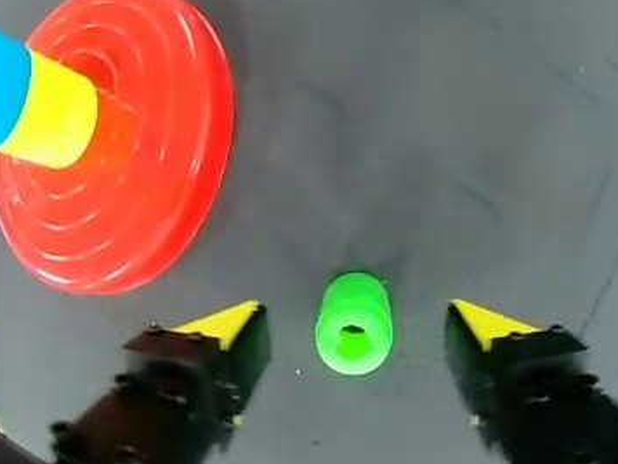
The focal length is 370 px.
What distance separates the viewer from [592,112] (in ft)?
0.458

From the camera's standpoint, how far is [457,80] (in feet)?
0.488

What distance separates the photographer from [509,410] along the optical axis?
65 millimetres

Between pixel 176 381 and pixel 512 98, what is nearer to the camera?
pixel 176 381

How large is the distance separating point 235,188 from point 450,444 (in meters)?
0.166

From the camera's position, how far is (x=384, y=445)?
0.161 meters

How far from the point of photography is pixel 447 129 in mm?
151

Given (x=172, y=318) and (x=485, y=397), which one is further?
(x=172, y=318)

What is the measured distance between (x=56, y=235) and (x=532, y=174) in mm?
231

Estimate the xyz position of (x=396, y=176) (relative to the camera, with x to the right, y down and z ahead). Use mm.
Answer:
(38, -24, 155)

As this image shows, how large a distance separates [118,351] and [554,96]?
265mm

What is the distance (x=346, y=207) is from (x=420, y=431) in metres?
0.118

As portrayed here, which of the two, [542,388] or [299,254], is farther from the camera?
[299,254]

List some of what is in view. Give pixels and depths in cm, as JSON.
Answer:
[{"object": "green cylinder", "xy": [353, 322], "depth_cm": 10.7}]

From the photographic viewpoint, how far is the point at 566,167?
0.472 ft

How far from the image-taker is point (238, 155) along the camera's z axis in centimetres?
16.3

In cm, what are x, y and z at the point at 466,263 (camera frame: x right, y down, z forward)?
(6.9, 1.5, 15.3)

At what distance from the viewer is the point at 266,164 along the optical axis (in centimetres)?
16.2
